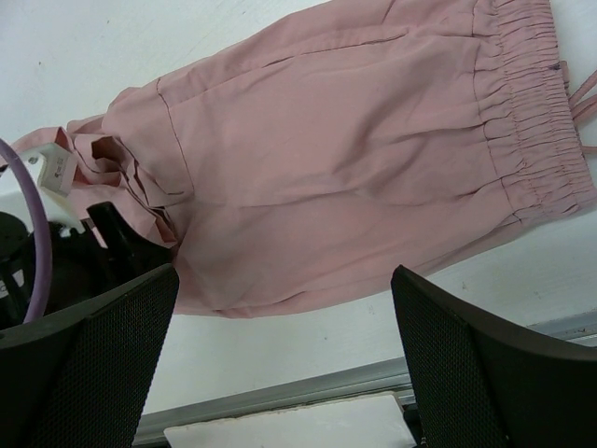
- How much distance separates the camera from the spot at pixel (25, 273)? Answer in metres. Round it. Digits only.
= 0.23
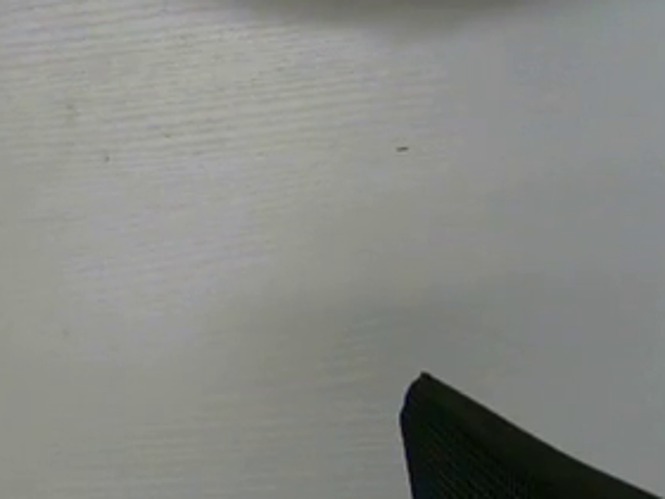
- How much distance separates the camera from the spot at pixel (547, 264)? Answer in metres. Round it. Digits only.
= 0.40
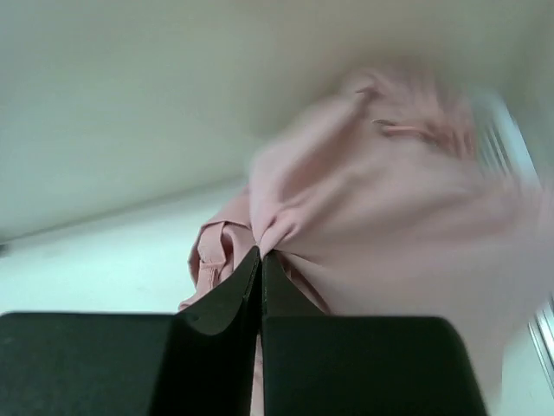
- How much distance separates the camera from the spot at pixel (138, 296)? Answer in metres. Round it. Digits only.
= 0.65
